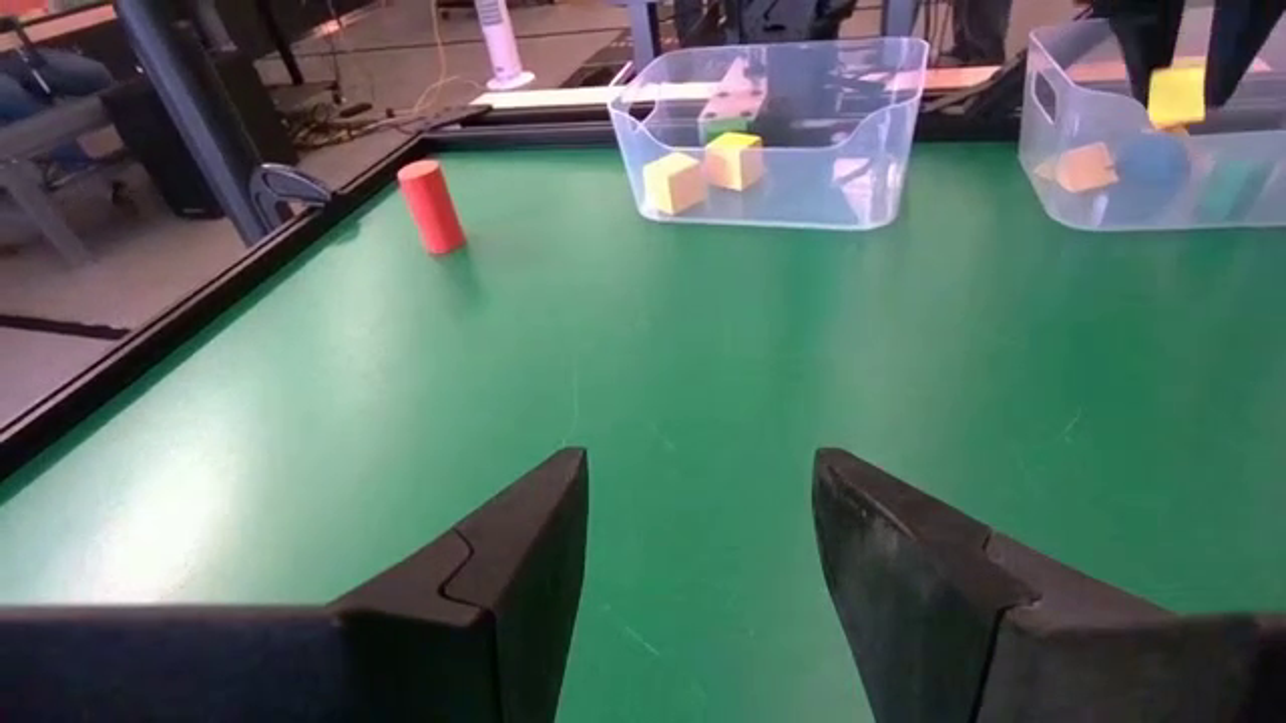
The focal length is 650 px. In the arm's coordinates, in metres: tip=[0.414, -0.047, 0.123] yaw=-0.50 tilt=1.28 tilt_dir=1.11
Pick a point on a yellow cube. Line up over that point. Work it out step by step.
Yellow cube: pixel (672, 173)
Spot straight below the gripper: below the picture
Gap right in the picture ~ -0.005 m
Gap up in the picture ~ 0.345 m
Picture right, in the arm's axes = (cos(yaw), sin(yaw)) = (cos(-0.50), sin(-0.50)) = (0.878, -0.479)
Picture up, in the arm's axes = (-sin(yaw), cos(yaw)) = (0.479, 0.878)
Move = gap right * picture right + gap up * picture up = -0.005 * (0.878, -0.479) + 0.345 * (0.479, 0.878) = (0.161, 0.305) m
Target = tip + move = (0.414, -0.047) + (0.161, 0.305) = (0.575, 0.258) m
Distance to move = sqrt(0.161**2 + 0.305**2) = 0.345 m
Lined up before the move (within 0.02 m)? 0.345 >= 0.02, so no
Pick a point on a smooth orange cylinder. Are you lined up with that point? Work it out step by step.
Smooth orange cylinder: pixel (422, 179)
Spot straight below the gripper: below the picture
Gap right in the picture ~ -0.174 m
Gap up in the picture ~ 0.355 m
Picture right, in the arm's axes = (cos(yaw), sin(yaw)) = (cos(-0.50), sin(-0.50)) = (0.878, -0.479)
Picture up, in the arm's axes = (-sin(yaw), cos(yaw)) = (0.479, 0.878)
Move = gap right * picture right + gap up * picture up = -0.174 * (0.878, -0.479) + 0.355 * (0.479, 0.878) = (0.017, 0.395) m
Target = tip + move = (0.414, -0.047) + (0.017, 0.395) = (0.431, 0.348) m
Distance to move = sqrt(0.017**2 + 0.395**2) = 0.395 m
Lined up (within 0.02 m)? 0.395 >= 0.02, so no
